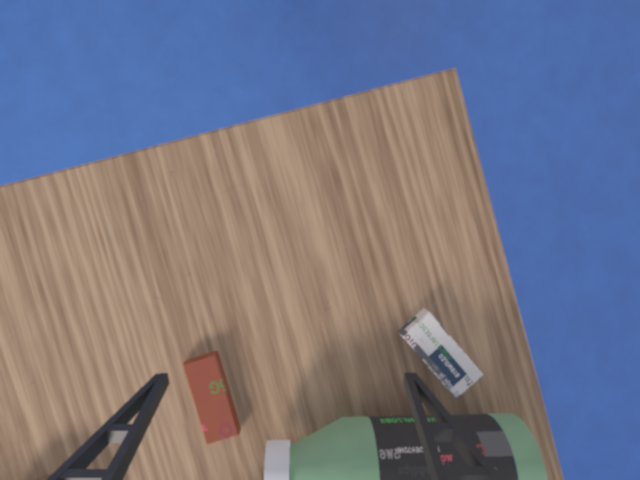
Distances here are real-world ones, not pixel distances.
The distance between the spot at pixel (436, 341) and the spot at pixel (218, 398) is 13.5 centimetres.
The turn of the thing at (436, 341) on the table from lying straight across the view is 49°.
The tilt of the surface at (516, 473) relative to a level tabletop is 22°.
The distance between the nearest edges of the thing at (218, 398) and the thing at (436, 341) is 11.0 centimetres.
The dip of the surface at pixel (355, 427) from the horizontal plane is 79°.
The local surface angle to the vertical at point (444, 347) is 90°.
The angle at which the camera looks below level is 87°.
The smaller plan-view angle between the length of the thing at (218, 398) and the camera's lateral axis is 74°.
